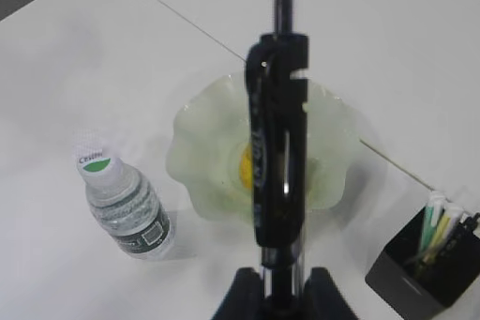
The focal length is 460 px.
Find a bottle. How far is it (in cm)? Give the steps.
Position in the image: (126, 208)
Edges: (96, 220), (153, 188)
Apparent span = √((153 − 96)² + (220 − 188)²) = 65 px
Actual span ≈ 5.9 cm
Distance from the camera = focal length × actual span / apparent span = 460 × 5.9 / 65 = 41.8 cm
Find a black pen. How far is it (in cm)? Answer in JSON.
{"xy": [277, 146], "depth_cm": 9.7}
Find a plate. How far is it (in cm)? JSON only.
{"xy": [333, 137], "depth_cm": 55.9}
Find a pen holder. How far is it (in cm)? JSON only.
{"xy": [432, 278], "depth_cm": 43.1}
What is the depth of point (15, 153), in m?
0.586
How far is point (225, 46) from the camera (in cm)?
66.8
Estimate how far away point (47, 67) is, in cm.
65.2
